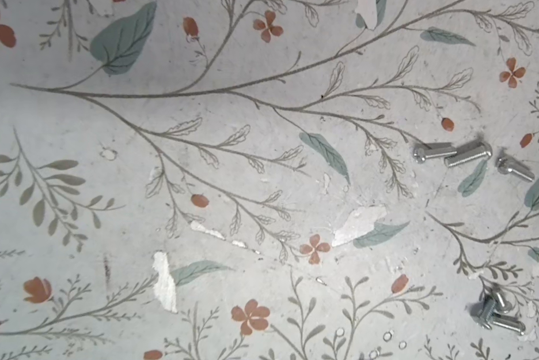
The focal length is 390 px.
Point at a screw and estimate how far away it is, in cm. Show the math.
Pixel: (476, 150)
Opposite edges: (444, 159), (490, 147)
Size in pixels = sqrt((490 - 444)^2 + (159 - 147)^2) = 48 px
Physical size: about 2.4 cm
Distance from the camera = focal length * physical size / size in pixels = 390 * 2.4 / 48 = 19.5 cm
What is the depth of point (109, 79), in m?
0.16
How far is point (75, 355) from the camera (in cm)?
18.3
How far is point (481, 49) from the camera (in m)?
0.19
